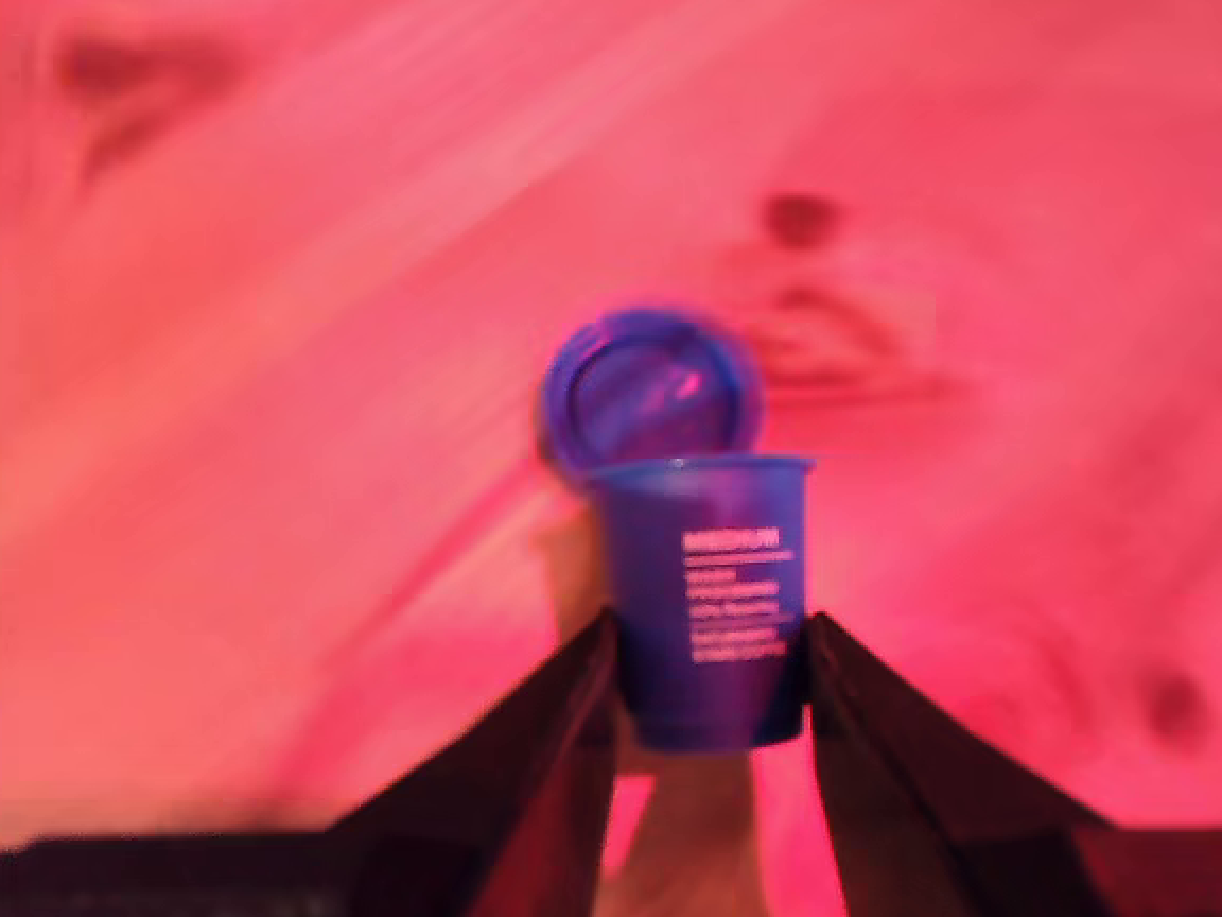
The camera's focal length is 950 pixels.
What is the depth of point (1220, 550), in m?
0.175
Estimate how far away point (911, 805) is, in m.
0.080
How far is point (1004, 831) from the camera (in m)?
0.075
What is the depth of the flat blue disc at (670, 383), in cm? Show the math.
Physical size ≈ 4.0 cm
Edge pixels: (539, 410), (755, 366)
Apparent size = sqrt((755 - 539)^2 + (410 - 366)^2) = 220 px
Distance from the camera = focal length * physical size / apparent size = 950 * 4.0 / 220 = 17.3 cm
